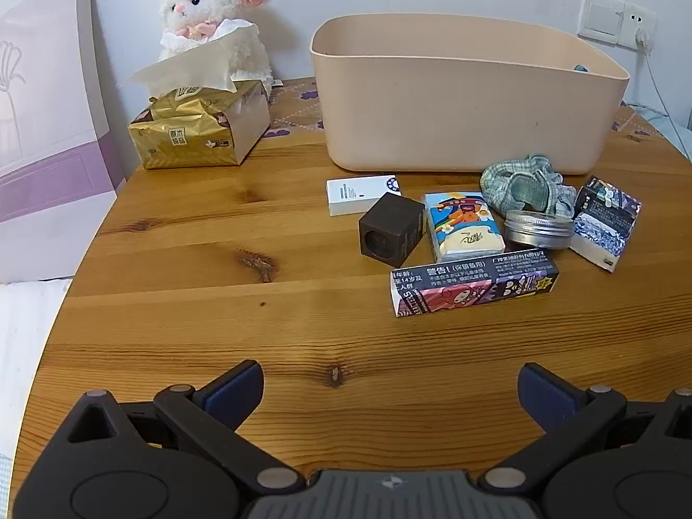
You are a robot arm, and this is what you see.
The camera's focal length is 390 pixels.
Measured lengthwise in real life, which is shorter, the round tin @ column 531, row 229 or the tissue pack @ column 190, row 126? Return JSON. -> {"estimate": "round tin"}
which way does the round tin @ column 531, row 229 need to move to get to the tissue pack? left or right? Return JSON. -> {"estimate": "left"}
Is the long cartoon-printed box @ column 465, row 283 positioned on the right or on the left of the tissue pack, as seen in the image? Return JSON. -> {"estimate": "right"}
